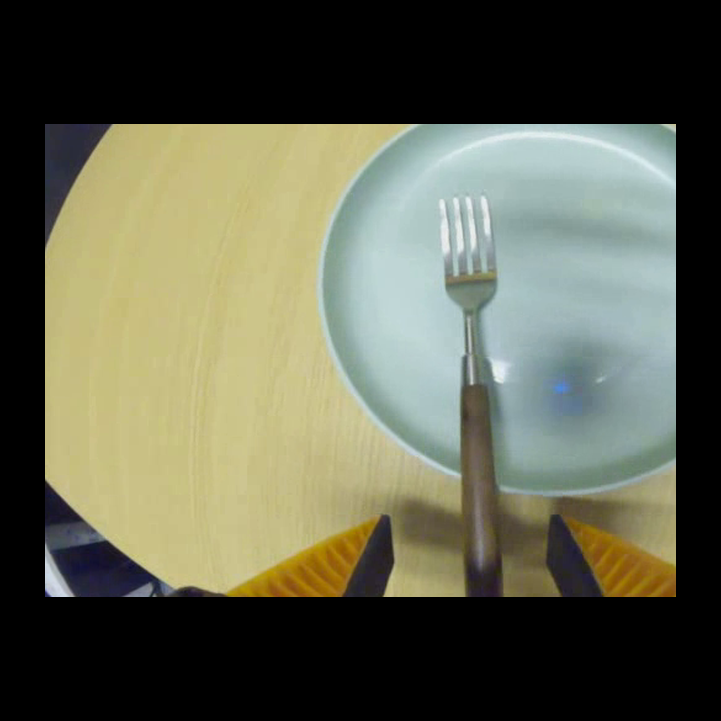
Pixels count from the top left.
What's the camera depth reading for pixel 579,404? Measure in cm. roughly 14.1 centimeters
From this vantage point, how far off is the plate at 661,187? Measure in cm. roughly 13.1 centimeters
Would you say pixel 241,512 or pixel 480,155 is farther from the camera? pixel 241,512
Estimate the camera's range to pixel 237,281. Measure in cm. roughly 22.7 centimeters
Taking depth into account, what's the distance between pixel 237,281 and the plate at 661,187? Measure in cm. roughly 23.8 centimeters
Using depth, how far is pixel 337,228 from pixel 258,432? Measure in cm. roughly 12.4 centimeters
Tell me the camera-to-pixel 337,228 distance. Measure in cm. roughly 17.0 centimeters
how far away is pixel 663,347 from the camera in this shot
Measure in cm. roughly 12.9 centimeters
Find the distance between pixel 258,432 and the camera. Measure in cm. roughly 20.7 centimeters
